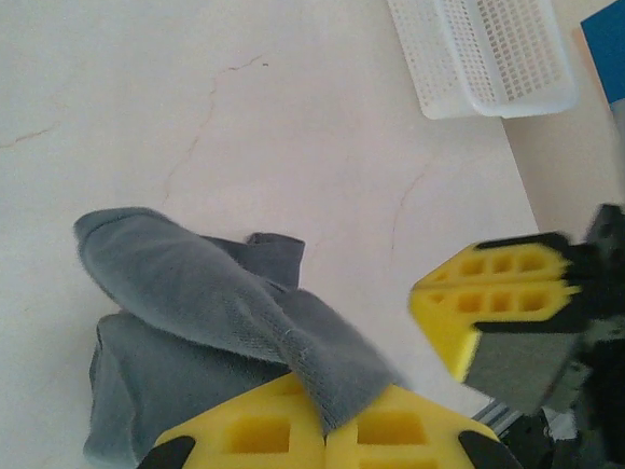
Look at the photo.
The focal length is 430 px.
I'd like the distance from the camera to the spot at (128, 14). Use a full sentence. Answer: The estimated depth of the spot at (128, 14) from the camera is 0.41 metres.
Is the spot at (210, 9) further back in the scene than the spot at (527, 205)? Write 1 for yes and 0 for no. Answer: 0
Give me the difference in range between the spot at (401, 333) and the spot at (125, 68), the first being farther. Use a full sentence. Answer: Taking the spot at (125, 68) as the reference, the spot at (401, 333) is farther away by 0.10 metres.
Distance of the spot at (374, 269) from the lens? Use a full sentence. Answer: As far as I can tell, the spot at (374, 269) is 0.49 metres from the camera.
Find the real distance, not the image one, between the spot at (401, 333) and the spot at (128, 14). Use a full sentence. Answer: Measured in 3D, the distance from the spot at (401, 333) to the spot at (128, 14) is 0.44 metres.
